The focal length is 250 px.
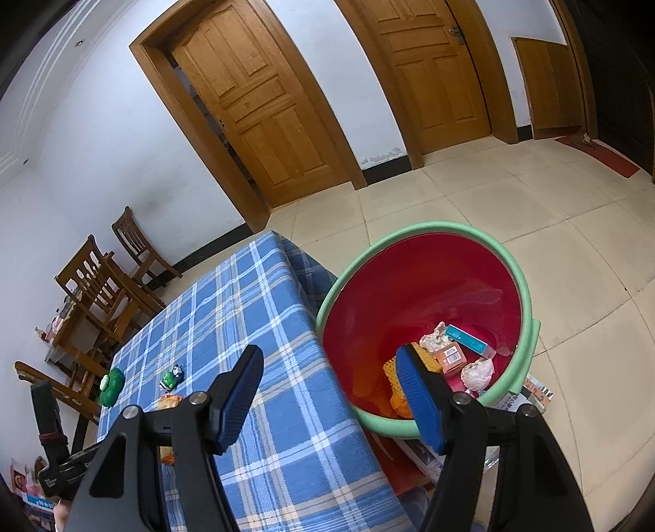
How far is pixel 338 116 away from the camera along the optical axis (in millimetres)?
1356

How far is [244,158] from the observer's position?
1.84 metres

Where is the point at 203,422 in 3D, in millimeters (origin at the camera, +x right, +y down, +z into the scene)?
(-41, 46, 67)

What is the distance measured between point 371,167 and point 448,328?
1502 mm

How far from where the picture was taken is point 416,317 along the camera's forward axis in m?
0.42

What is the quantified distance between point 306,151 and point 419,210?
104.4cm

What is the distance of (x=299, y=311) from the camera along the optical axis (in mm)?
279

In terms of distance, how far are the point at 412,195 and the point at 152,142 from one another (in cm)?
194.3

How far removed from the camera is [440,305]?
399 mm

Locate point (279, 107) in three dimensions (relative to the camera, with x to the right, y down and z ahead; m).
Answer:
(-0.357, -1.302, 1.497)

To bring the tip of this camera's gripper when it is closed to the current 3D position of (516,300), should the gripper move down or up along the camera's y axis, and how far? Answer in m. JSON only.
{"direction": "up", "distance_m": 0.020}

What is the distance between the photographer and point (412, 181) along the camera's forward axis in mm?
1487

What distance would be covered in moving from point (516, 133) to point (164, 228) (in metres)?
3.10

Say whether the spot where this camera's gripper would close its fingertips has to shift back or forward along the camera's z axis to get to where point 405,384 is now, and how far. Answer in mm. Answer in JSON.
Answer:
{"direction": "back", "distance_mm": 29}

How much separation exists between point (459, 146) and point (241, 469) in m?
2.21

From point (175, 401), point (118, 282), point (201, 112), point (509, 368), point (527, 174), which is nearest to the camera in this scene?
point (509, 368)

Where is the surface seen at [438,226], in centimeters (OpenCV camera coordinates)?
(13.4, -7.1, 28.0)

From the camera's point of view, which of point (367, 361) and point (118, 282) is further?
point (118, 282)

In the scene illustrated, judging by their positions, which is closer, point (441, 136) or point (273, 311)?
point (273, 311)

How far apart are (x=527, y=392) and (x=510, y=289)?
0.24 m

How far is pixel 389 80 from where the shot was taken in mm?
1169

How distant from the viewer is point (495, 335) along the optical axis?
0.33 metres

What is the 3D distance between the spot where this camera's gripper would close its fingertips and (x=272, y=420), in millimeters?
119

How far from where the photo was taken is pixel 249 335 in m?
0.29

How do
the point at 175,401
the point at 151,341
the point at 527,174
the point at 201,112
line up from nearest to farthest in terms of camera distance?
the point at 175,401, the point at 151,341, the point at 527,174, the point at 201,112

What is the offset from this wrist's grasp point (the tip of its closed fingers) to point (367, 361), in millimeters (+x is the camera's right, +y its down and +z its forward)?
(61, 86, 256)

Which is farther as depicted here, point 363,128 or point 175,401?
point 363,128
